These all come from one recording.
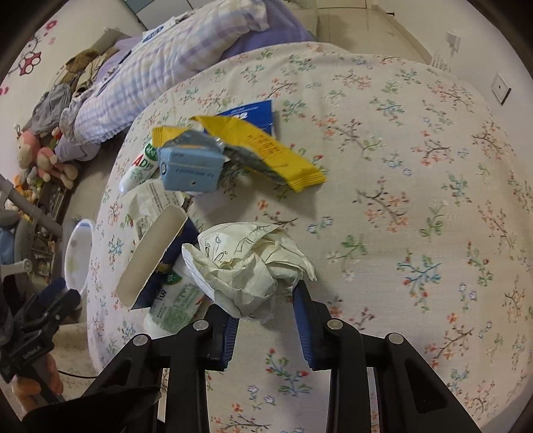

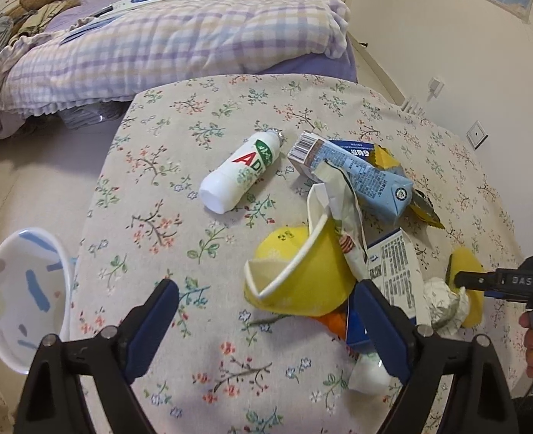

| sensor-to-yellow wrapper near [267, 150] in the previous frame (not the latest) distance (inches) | 7 |
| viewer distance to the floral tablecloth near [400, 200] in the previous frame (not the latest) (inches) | 6 |
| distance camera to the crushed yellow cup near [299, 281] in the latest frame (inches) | 5 |
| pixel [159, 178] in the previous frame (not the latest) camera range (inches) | 10 |
